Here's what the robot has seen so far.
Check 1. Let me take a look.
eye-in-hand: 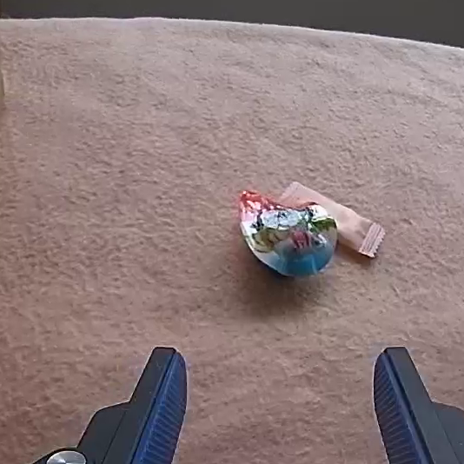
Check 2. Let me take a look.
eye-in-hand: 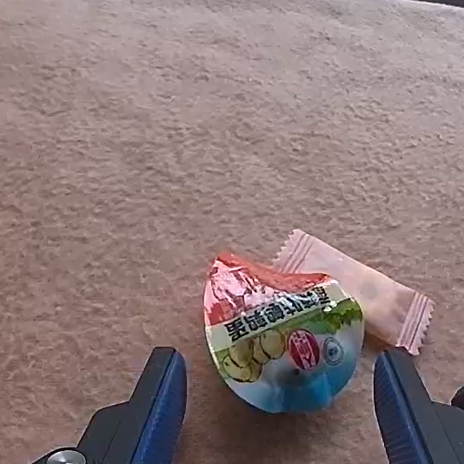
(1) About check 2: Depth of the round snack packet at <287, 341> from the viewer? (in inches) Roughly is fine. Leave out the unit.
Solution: 5
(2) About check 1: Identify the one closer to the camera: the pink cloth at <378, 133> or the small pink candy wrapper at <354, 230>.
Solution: small pink candy wrapper
